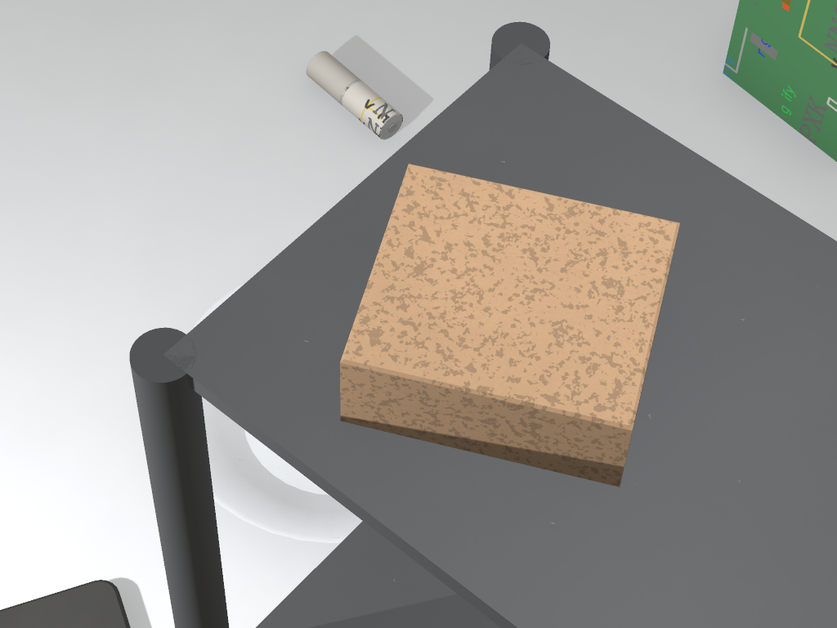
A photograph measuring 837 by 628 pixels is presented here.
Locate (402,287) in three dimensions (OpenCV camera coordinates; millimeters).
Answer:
(-4, -7, 493)

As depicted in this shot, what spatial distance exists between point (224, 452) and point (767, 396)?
48.9cm

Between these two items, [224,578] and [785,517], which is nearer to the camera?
[785,517]

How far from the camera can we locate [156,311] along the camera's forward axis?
102.2cm

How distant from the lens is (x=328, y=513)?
940 millimetres

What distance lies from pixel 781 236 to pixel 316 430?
0.15m

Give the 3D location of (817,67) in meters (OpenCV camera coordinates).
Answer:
(0.223, -0.137, 1.063)

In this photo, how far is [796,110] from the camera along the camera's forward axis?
109.8cm

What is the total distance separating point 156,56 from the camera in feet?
3.71

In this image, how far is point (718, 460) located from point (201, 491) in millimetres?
156

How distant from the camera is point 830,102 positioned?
107.0 cm

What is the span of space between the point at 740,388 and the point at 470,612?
0.21 m

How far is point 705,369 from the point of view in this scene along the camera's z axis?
51.6 centimetres

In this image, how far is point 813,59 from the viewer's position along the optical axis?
3.482 ft

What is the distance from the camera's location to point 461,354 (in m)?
0.48

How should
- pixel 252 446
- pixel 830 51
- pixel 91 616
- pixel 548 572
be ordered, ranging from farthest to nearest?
pixel 830 51, pixel 252 446, pixel 91 616, pixel 548 572

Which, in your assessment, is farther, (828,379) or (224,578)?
(224,578)
